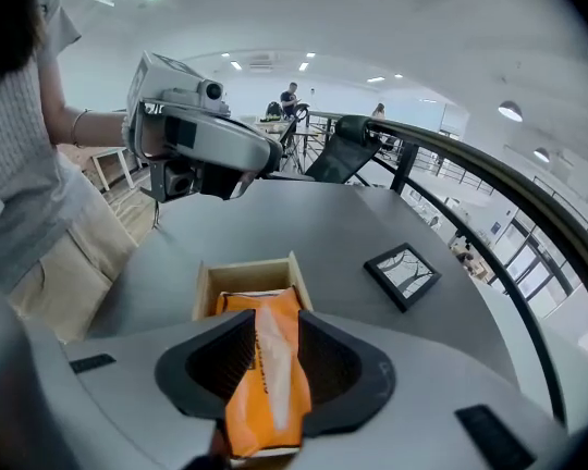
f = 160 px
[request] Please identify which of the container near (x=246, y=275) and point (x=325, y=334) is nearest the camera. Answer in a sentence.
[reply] Point (x=325, y=334) is closest.
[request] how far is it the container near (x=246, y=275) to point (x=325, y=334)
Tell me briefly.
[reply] Approximately 156 mm.
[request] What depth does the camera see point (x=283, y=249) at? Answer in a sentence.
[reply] I'd say 330 mm.
